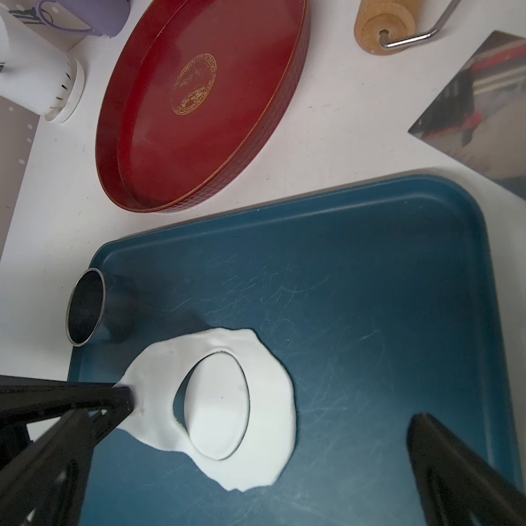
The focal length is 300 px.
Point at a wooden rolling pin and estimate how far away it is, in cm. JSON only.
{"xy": [379, 19], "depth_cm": 19.1}
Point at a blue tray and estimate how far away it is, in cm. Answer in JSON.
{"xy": [353, 272], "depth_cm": 19.1}
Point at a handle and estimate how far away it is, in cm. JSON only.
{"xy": [90, 30], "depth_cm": 49.2}
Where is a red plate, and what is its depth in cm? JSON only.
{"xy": [210, 64], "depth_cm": 32.6}
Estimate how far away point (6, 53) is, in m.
0.433
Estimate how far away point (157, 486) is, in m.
0.237
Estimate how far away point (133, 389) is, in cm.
21.6
